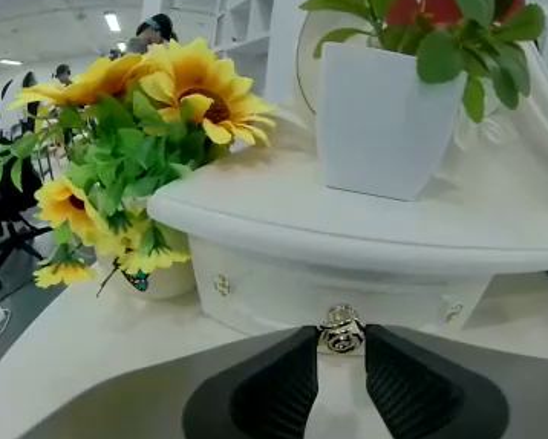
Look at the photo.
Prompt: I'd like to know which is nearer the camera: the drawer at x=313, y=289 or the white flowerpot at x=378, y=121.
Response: Closer: the white flowerpot

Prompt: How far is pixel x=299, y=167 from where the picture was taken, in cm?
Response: About 14.6 centimetres from the camera.

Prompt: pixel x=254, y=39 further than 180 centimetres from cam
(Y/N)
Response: N

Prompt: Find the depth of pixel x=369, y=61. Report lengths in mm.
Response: 79 millimetres from the camera.

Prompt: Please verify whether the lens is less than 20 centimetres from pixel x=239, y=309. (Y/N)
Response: Y

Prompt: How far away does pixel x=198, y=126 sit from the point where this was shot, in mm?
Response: 133 millimetres.

